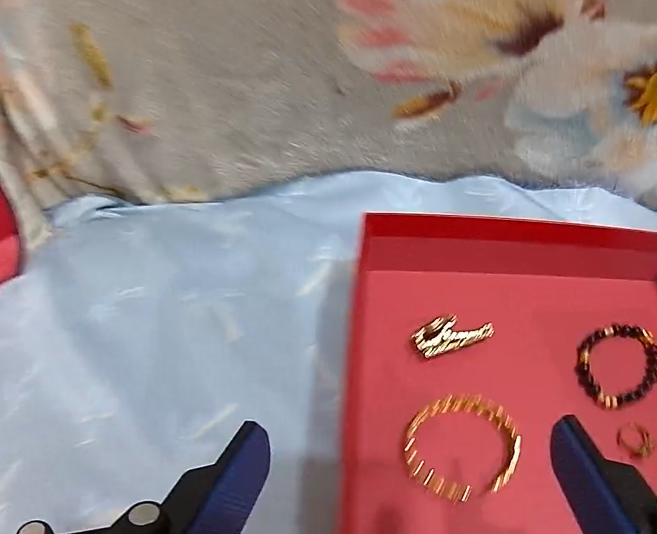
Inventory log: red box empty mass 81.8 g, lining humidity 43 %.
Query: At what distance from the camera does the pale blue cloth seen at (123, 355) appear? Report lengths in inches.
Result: Approximately 10.4 inches
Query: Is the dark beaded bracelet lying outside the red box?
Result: No, the dark beaded bracelet is inside the red box.
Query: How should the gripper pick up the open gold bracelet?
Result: Pinch it lightly on one side of the band and lift slowly so it doesn't bend or slip.
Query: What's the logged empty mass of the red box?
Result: 81.8 g
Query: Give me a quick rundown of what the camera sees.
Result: A shallow red box holding a few pieces of jewellery sits on a shiny pale blue sheet, with a floral fabric behind it. Two dark gripper fingers reach in from the bottom edge, one over the sheet and one over the box.
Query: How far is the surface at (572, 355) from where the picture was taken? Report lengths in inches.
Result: Approximately 9.3 inches
